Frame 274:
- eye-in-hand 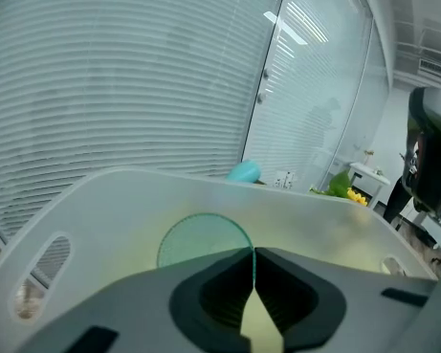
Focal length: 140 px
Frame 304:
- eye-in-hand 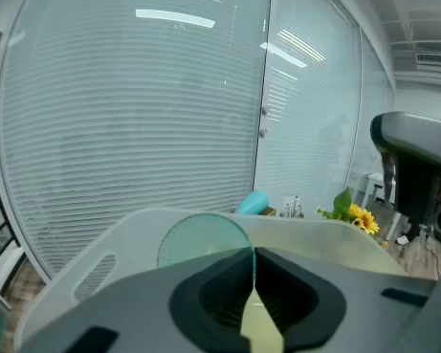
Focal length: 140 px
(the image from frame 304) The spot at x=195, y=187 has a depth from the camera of 556 mm.
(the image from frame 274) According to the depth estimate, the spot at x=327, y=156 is 1034 mm from the camera.
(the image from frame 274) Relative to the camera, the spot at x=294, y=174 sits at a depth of 499 mm.
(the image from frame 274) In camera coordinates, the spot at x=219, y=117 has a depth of 480 mm.
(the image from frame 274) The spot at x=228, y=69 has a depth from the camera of 404 mm.
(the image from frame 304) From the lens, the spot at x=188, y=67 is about 417 mm away.
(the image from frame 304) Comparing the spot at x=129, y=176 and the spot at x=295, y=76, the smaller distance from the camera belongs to the spot at x=129, y=176.
